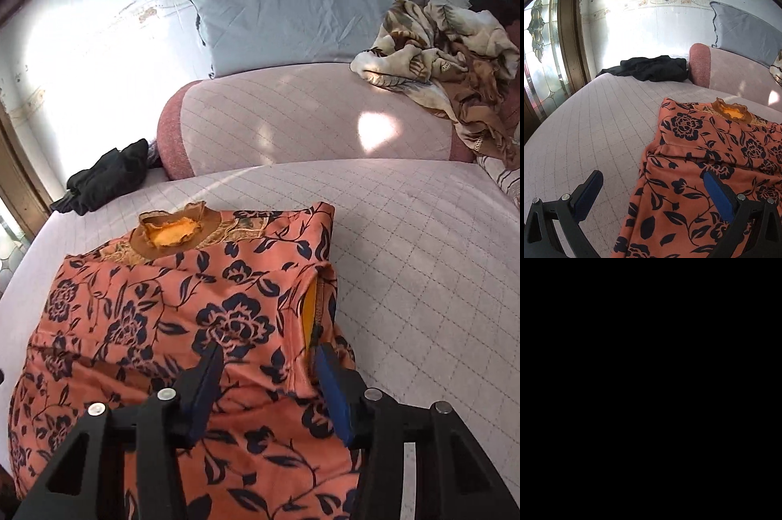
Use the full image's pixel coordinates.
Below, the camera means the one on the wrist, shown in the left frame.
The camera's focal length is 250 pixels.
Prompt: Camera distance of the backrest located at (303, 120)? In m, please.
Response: Approximately 0.46 metres

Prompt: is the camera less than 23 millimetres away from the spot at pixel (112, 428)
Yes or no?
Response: No

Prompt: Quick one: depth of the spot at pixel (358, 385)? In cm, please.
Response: Approximately 8 centimetres

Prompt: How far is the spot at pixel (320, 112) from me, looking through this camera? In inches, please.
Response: Approximately 17 inches

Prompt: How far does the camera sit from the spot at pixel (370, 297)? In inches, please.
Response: Approximately 9 inches

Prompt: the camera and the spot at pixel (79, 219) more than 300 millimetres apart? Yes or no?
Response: Yes

